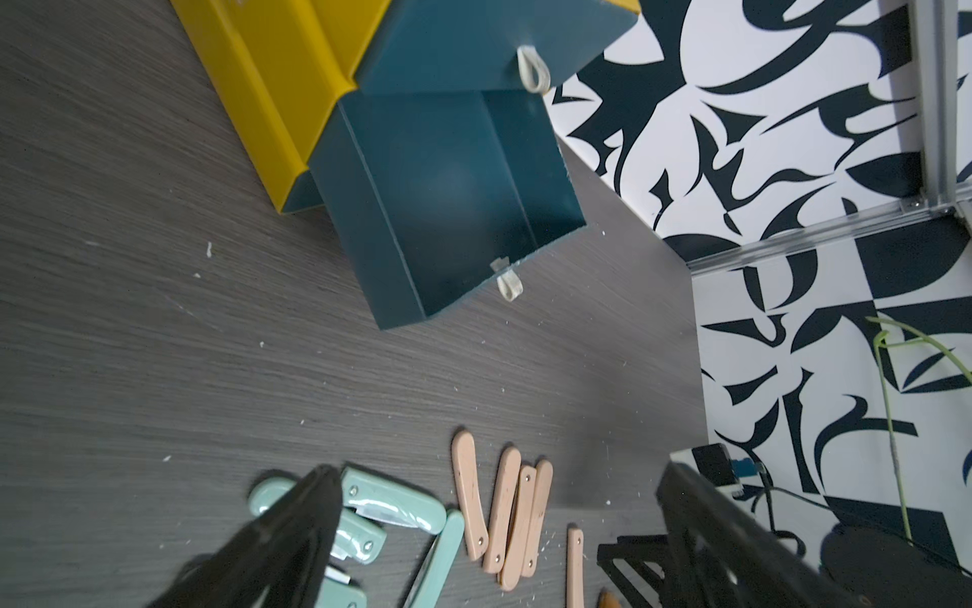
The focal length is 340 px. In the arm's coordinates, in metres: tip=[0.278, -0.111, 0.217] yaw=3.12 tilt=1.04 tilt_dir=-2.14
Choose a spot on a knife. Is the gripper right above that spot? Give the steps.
Knife: pixel (382, 501)
Going straight down, the gripper lands at: (301, 452)
Error right in the image ≈ 0.061 m
Error up in the image ≈ -0.035 m
Image right, in the arm's axes = (cos(yaw), sin(yaw)) = (cos(3.12), sin(3.12)) = (-1.000, 0.022)
Image up, in the arm's axes = (-sin(yaw), cos(yaw)) = (-0.022, -1.000)
Move = error right × image right + error up × image up = 0.061 × (-1.000, 0.022) + (-0.035) × (-0.022, -1.000) = (-0.060, 0.036) m
New position = tip + move = (0.278, -0.111) + (-0.060, 0.036) = (0.218, -0.075) m
Distance to move = √((-0.060)² + 0.036²) = 0.070 m
Lined up (within 0.02 m)? 0.070 ≥ 0.02, so no
